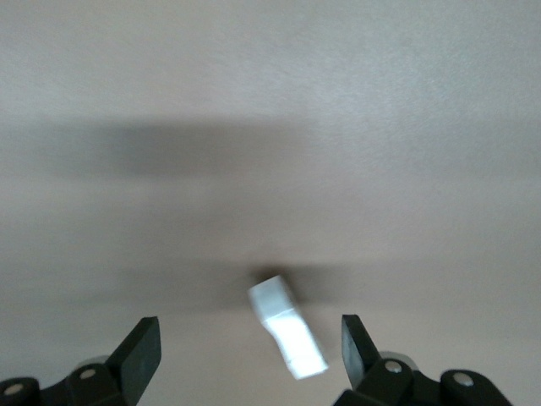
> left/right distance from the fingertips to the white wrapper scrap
2.1 cm to the right to line up with the white wrapper scrap.
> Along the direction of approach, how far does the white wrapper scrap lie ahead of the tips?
I'd say 2.8 cm.
